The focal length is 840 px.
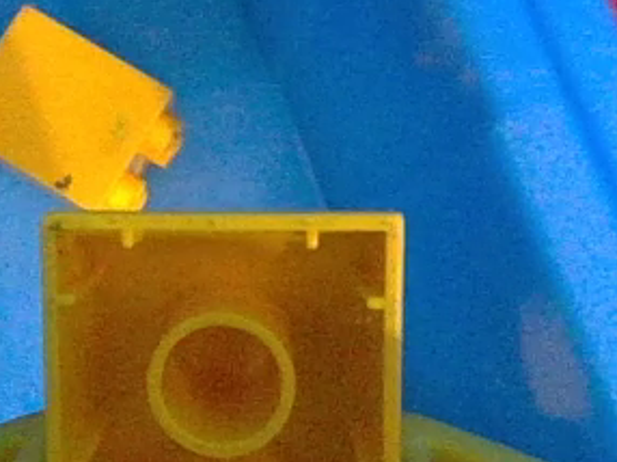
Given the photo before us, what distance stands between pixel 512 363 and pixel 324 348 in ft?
0.17

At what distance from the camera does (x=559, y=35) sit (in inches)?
4.21

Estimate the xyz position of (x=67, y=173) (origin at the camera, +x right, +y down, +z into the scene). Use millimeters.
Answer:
(-51, -12, 174)

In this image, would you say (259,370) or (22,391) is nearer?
(259,370)

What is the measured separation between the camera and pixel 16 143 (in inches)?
6.81

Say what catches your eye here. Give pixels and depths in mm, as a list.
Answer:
- yellow plastic brick [225, 391]: 80 mm

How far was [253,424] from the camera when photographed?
0.244 ft

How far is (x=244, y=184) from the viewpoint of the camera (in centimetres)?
20.9

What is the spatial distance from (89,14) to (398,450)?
0.531 feet

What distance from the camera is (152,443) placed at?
0.269ft

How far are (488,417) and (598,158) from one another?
5.5 centimetres

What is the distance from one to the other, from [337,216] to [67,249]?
0.079 ft

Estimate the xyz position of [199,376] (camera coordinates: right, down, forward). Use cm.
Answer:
(-1.1, 1.4, 8.1)

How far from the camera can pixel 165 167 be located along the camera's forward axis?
20.6 cm

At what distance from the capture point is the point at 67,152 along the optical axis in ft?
0.57

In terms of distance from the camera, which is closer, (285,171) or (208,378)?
(208,378)

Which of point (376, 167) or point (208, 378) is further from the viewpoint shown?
point (376, 167)

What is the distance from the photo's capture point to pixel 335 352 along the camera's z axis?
82 millimetres
